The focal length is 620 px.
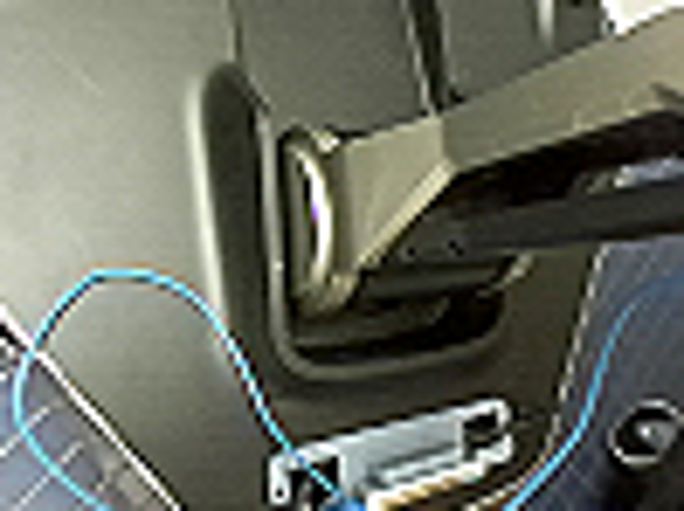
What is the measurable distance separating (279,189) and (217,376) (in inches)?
5.13

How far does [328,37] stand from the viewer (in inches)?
20.89

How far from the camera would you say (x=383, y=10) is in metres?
0.56

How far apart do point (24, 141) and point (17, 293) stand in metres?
0.09

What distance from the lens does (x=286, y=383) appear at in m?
0.43

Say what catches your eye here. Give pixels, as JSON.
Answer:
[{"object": "blue cable", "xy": [127, 272]}]

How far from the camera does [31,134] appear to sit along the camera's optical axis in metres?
0.39

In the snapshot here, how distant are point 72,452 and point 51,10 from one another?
46.7 cm

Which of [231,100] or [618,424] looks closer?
[231,100]

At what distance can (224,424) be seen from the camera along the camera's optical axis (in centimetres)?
41.1

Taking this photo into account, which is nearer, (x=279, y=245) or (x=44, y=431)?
(x=279, y=245)

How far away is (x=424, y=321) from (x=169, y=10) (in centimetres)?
30.9

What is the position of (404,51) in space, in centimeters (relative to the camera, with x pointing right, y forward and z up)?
(5.7, 56.6, 18.3)

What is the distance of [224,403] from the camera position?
412 millimetres

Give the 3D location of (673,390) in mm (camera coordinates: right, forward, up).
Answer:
(668, 1195, -271)

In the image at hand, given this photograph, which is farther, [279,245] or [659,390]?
[659,390]

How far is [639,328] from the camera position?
113.2 cm

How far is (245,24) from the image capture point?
1.638 ft
